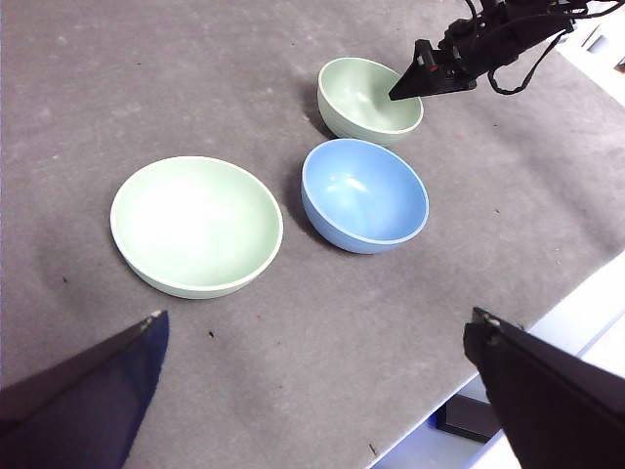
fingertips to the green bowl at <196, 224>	31.0 cm
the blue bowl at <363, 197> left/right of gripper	right
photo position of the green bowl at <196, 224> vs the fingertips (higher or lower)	higher
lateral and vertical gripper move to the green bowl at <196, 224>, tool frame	11.6 cm left, 6.5 cm down
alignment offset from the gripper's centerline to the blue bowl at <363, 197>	5.0 cm right, 6.5 cm down
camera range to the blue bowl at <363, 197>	50.5 cm
